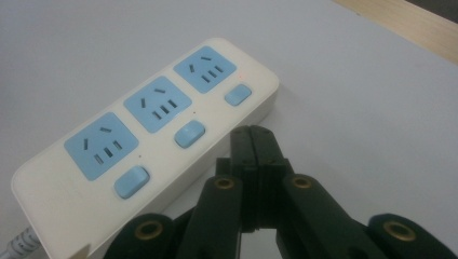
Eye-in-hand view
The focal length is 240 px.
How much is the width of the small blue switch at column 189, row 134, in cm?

Approx. 1.2 cm

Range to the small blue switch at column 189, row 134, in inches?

Approx. 5.5 in

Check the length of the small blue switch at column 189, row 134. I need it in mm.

Approx. 19 mm

